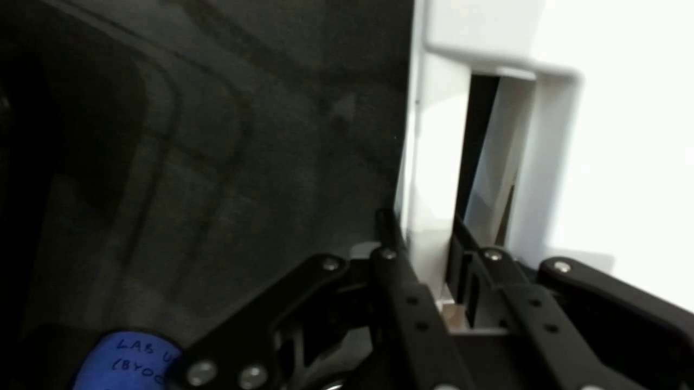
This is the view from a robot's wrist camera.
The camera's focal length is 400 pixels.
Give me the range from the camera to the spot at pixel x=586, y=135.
12.4 centimetres
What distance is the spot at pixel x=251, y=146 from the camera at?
19.5 centimetres
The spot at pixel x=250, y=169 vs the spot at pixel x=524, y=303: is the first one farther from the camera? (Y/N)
Y
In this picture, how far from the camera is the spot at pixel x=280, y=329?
9.2 centimetres
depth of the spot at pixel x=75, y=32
17.0 centimetres
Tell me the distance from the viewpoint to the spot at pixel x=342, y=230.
22.0 centimetres
